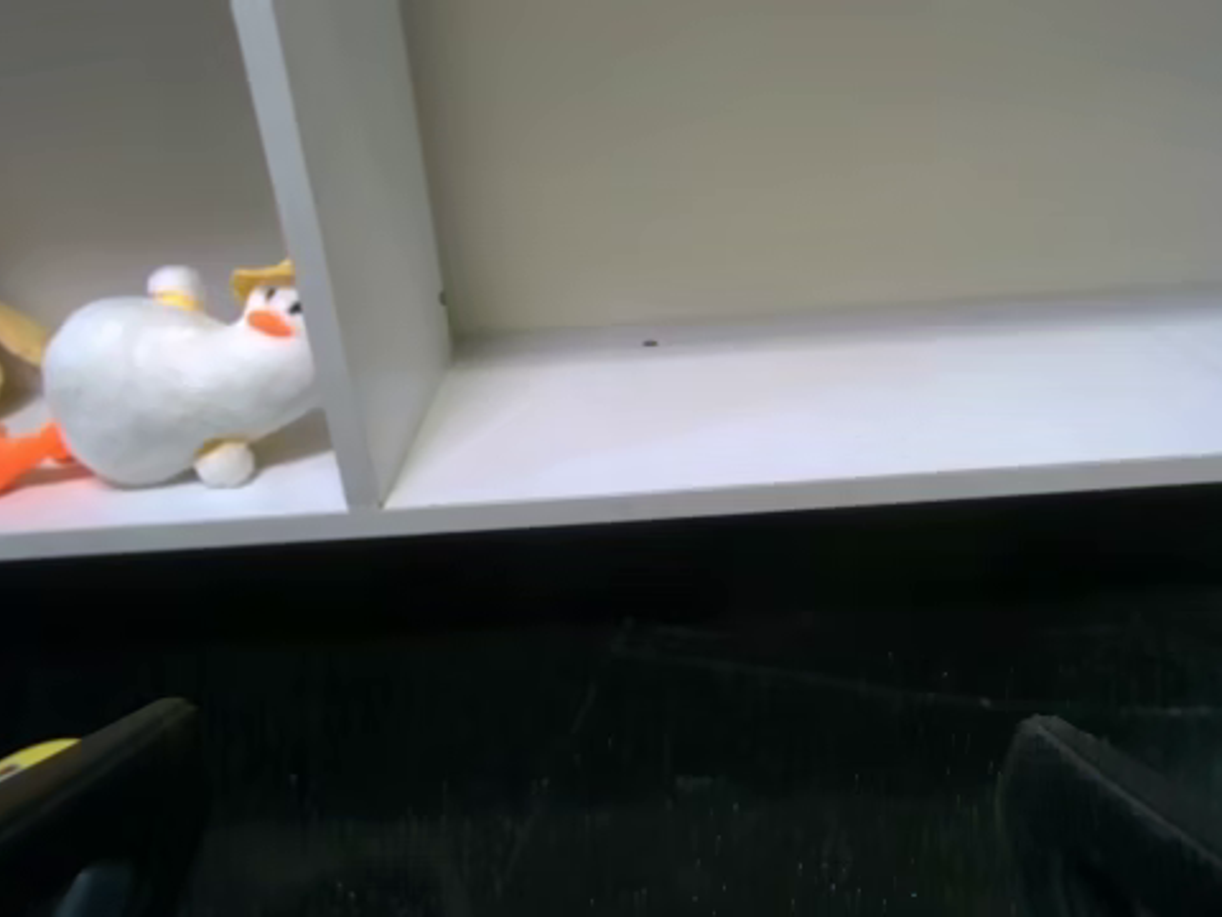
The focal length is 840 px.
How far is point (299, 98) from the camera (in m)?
0.257
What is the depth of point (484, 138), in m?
0.438
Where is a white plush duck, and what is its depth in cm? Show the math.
Location: (171, 385)
Opposite edges: (114, 300), (126, 485)
Size in the image = √((126 - 114)² + (485 - 300)²) = 185 px
Actual size ≈ 7.3 cm
Depth = focal length · actual size / size in the image = 840 · 7.3 / 185 = 33.1 cm
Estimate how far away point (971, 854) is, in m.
0.262
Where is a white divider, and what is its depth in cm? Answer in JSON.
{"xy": [324, 47], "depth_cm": 28.6}
